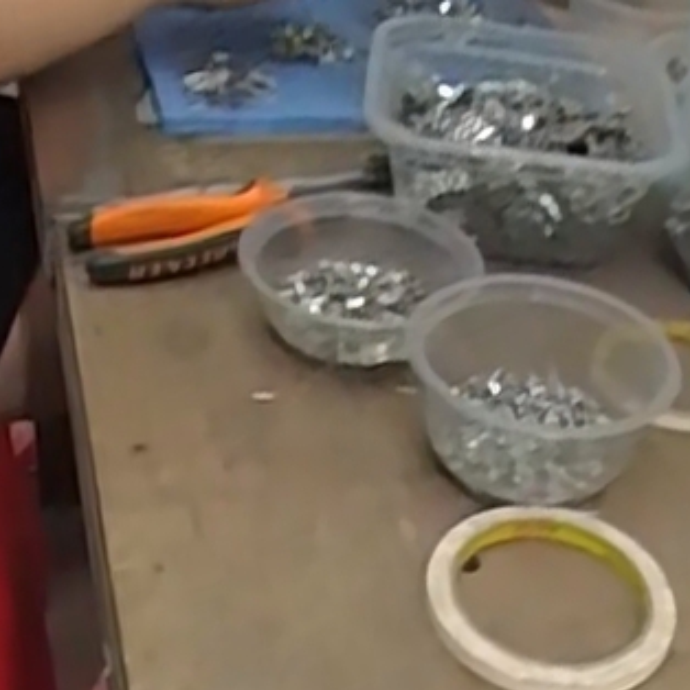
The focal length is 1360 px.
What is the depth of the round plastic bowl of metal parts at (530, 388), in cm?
61.9
